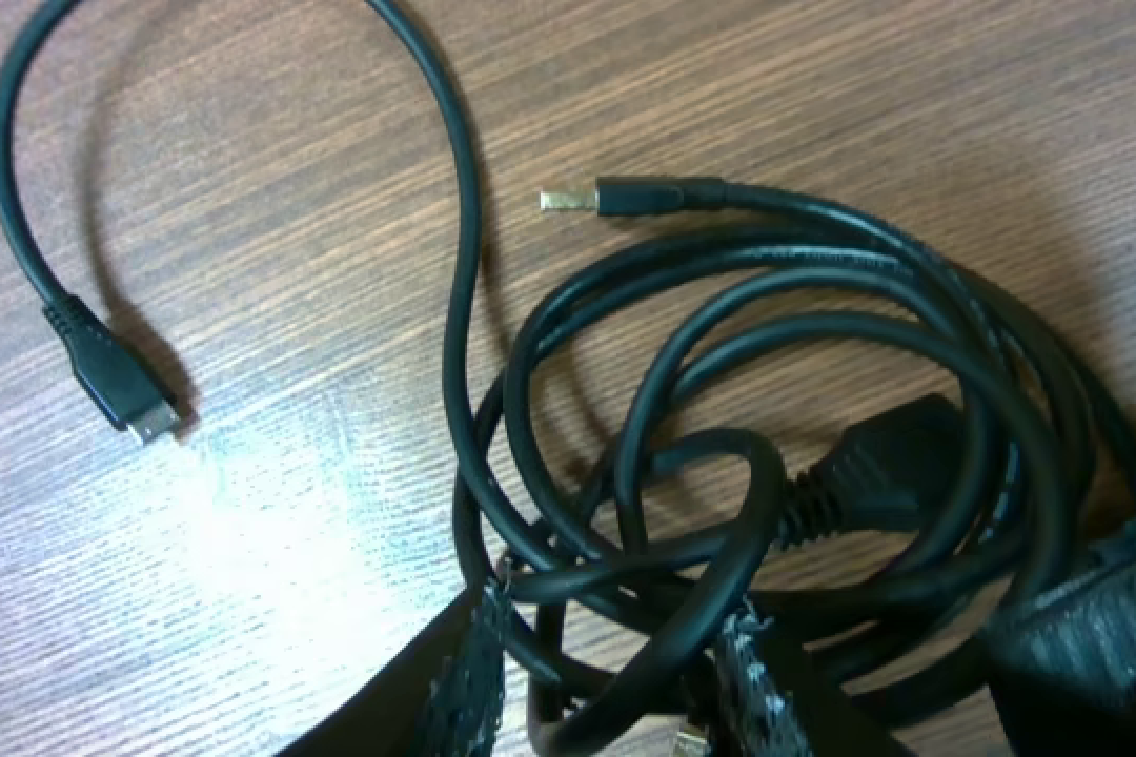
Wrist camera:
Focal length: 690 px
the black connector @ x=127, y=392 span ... 0.045m
